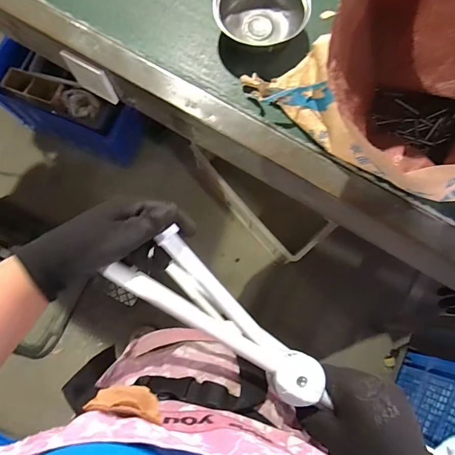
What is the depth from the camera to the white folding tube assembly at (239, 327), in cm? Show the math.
Edges: (123, 264), (331, 408)
Physical size parallel to the image plane ≈ 24.8 cm
Apparent size = sqrt((331 - 123)^2 + (408 - 264)^2) = 253 px
Focal length ≈ 360 px
Depth = focal length * physical size / apparent size = 360 * 24.8 / 253 = 35.3 cm
